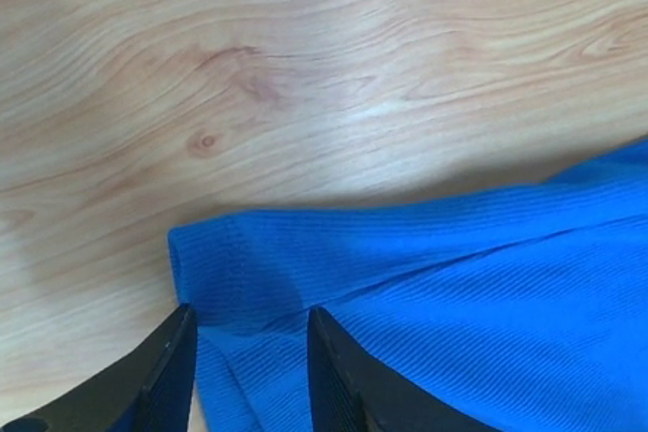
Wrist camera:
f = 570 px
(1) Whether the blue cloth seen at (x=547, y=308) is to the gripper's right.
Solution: yes
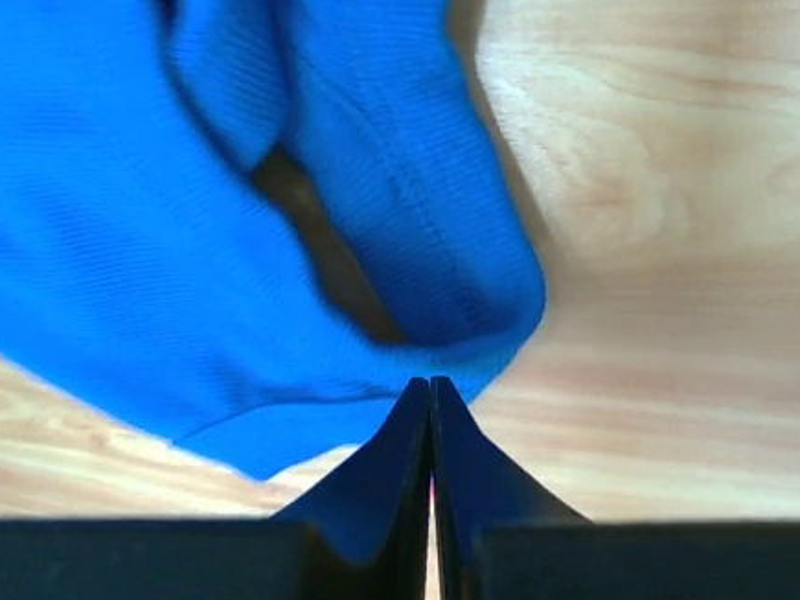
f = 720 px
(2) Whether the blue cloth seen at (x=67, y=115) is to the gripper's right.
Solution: no
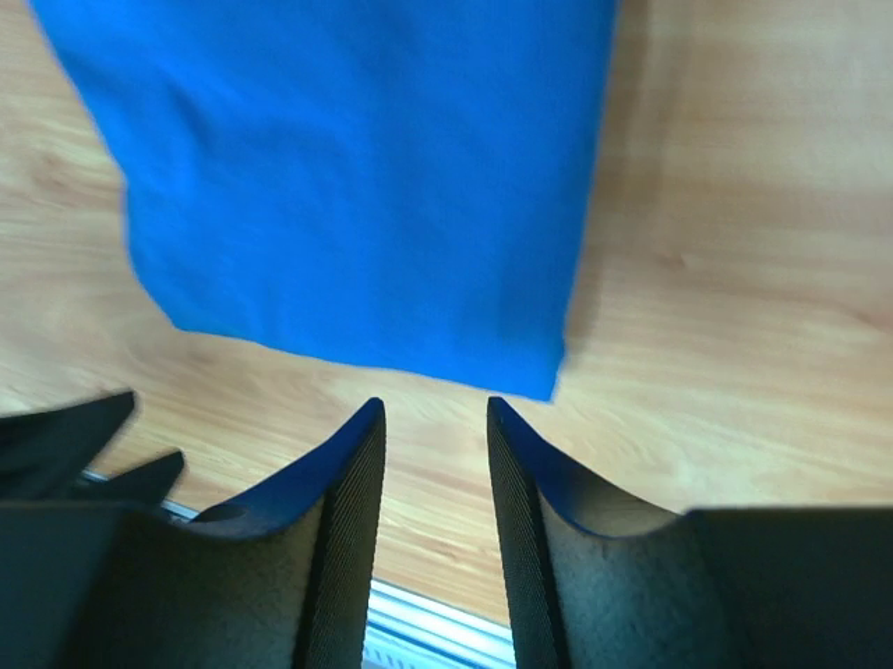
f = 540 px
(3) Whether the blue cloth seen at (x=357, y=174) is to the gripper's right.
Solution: no
